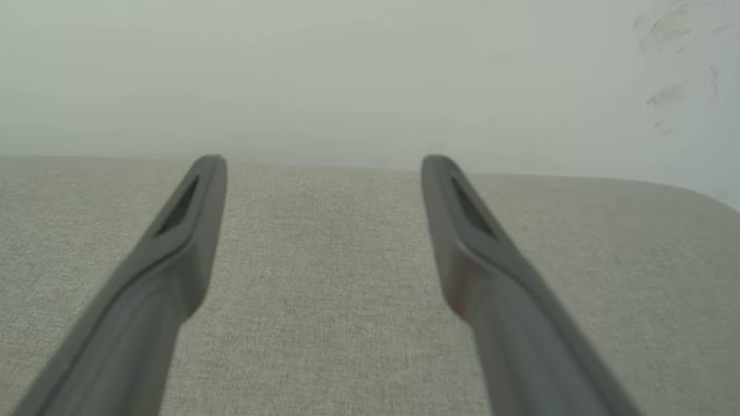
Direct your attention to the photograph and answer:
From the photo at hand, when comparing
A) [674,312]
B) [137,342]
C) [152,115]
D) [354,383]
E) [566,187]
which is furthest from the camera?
[152,115]

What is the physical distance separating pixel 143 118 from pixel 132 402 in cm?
68.9

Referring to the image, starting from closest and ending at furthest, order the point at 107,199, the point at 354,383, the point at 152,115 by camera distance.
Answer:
the point at 354,383
the point at 107,199
the point at 152,115

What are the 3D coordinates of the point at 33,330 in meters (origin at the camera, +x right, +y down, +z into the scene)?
(-0.207, 0.077, 0.295)

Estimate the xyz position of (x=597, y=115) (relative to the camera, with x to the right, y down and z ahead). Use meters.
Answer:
(0.291, -0.120, 0.659)

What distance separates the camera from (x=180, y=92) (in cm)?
64.7

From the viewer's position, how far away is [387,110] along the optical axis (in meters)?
0.66

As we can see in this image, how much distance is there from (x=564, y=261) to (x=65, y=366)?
0.37 meters

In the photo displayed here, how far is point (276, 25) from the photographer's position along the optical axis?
59.7 cm

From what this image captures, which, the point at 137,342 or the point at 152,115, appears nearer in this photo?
the point at 137,342

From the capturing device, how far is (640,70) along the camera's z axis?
62.6 cm

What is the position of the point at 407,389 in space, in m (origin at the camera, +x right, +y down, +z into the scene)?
(0.019, 0.096, 0.284)

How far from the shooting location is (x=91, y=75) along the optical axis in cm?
63.7

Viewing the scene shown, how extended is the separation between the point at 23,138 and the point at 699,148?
3.137 ft

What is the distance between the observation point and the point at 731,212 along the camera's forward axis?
1.653 feet

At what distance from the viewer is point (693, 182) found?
2.327ft

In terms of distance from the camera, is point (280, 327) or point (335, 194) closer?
point (280, 327)

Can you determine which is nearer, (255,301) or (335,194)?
(255,301)

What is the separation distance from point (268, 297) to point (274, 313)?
0.01 metres

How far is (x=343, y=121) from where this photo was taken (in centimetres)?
66.7

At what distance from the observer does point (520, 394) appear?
71mm

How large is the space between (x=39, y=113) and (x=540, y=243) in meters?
0.69

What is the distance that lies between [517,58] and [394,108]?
0.540ft
